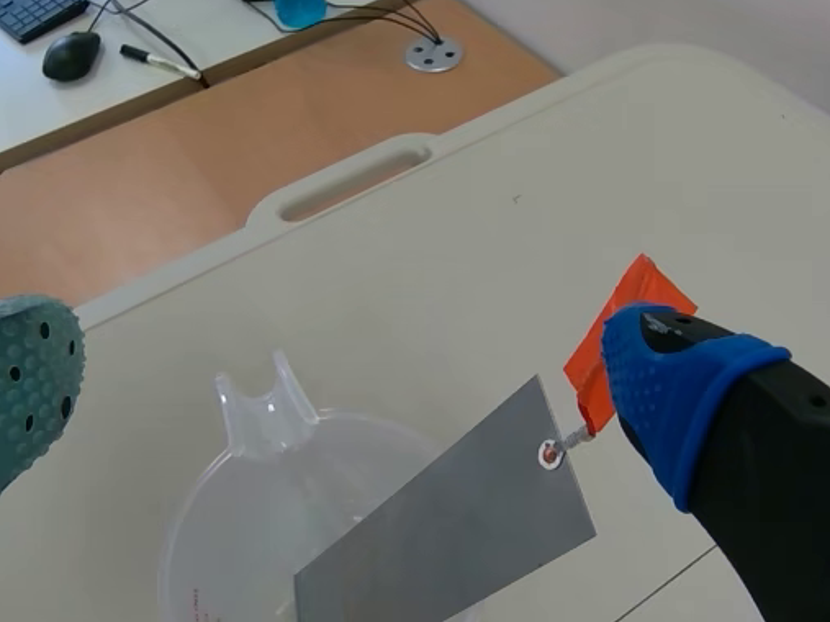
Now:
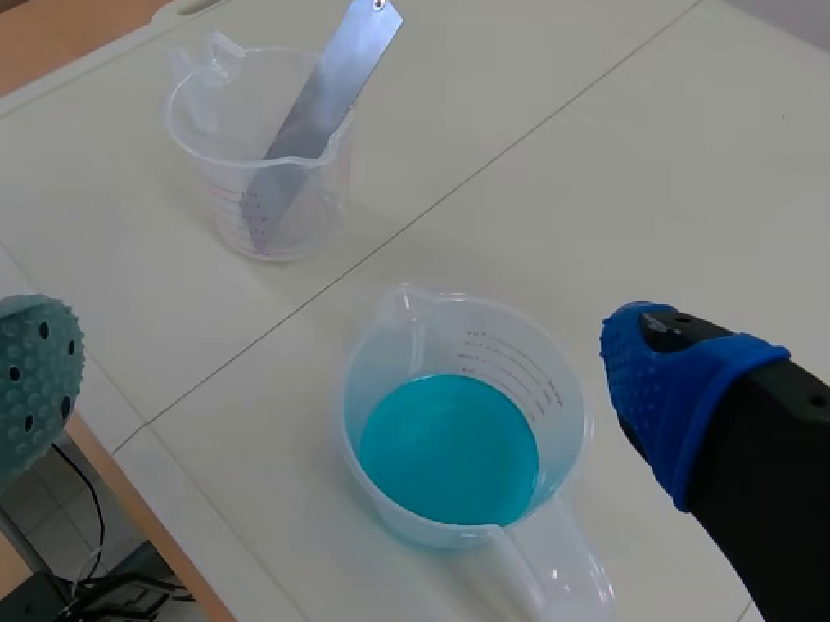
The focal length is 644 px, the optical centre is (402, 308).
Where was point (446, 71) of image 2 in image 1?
hidden
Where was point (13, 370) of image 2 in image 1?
on the gripper
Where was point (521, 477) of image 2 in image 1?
out of view
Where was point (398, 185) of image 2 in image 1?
[541, 581]
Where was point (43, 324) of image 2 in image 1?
on the gripper
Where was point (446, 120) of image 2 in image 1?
[627, 460]
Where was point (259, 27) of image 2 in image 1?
[382, 250]
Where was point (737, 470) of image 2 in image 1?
on the gripper
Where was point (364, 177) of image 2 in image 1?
hidden
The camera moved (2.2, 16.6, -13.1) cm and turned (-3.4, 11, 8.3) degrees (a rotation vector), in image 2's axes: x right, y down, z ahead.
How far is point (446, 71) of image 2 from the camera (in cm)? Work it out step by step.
Same point in image 1: hidden, so can't triangulate
Depth by eye: about 45.8 cm
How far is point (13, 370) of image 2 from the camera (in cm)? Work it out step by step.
Same point in image 1: it moves with the camera, so can't triangulate
Depth by eye: about 9.2 cm
